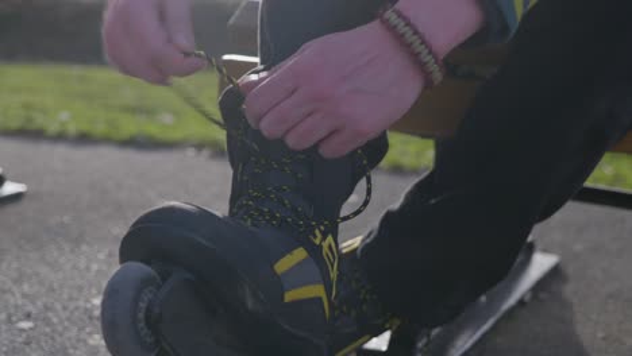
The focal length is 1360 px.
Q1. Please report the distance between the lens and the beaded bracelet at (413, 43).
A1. About 106.1 cm

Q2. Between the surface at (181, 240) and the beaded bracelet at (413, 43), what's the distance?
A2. About 24.4 cm

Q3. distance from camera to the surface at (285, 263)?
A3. About 113.5 cm

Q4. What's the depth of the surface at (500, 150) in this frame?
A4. About 117.4 cm

